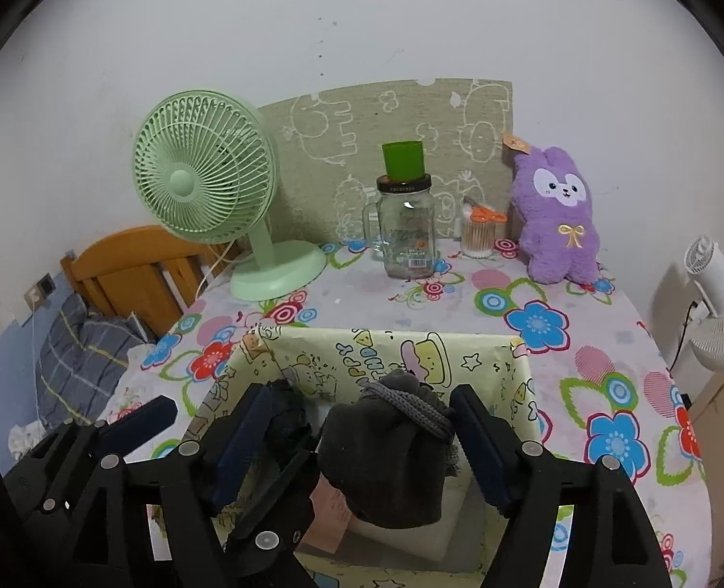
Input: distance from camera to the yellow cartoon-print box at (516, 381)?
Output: 15.0 cm
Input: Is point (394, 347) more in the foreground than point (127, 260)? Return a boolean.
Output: True
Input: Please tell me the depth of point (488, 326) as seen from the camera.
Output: 31.7 cm
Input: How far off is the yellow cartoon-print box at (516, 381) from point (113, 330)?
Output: 104.7 cm
